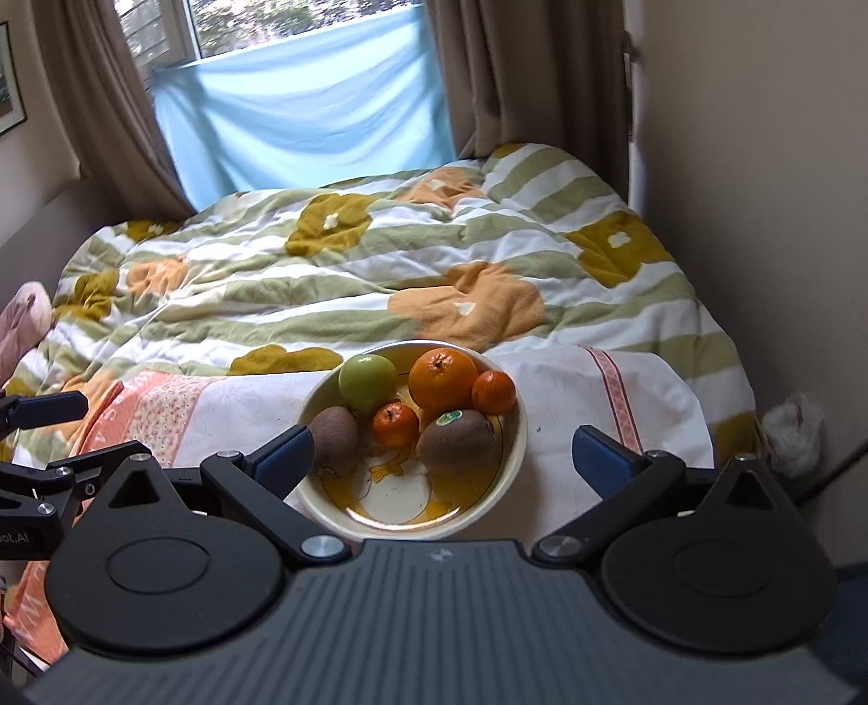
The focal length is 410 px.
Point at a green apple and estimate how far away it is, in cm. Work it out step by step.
Position in the image: (368, 383)
Edge pixels: (342, 400), (393, 364)
Size in pixels = √((393 − 342)² + (400 − 364)²) = 62 px
Actual size ≈ 5.5 cm
Depth = focal length × actual size ÷ size in pixels = 410 × 5.5 ÷ 62 = 36.4 cm
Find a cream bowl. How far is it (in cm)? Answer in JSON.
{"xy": [516, 450], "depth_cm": 29.1}
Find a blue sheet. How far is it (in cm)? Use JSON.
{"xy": [304, 114], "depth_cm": 129.5}
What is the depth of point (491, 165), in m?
1.137
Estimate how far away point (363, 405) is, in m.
0.342
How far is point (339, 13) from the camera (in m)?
1.073
